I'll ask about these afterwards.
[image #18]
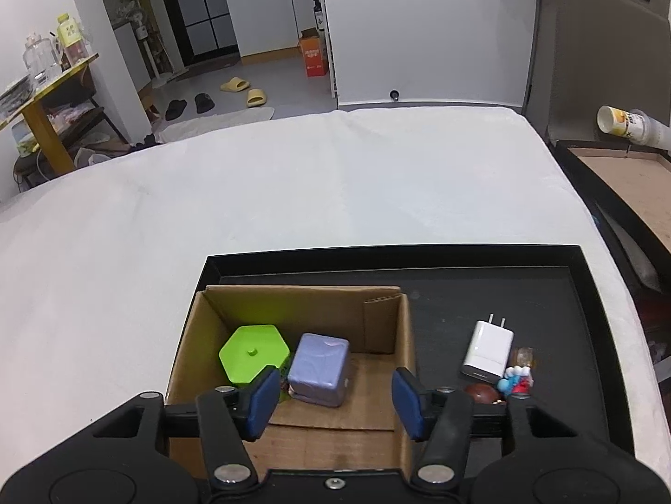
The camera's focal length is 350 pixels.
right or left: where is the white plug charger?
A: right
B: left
A

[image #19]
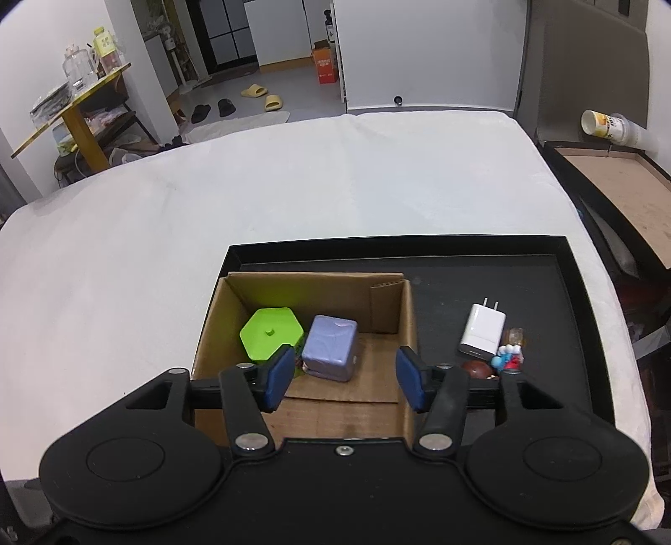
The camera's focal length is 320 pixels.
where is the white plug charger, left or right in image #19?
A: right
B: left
A

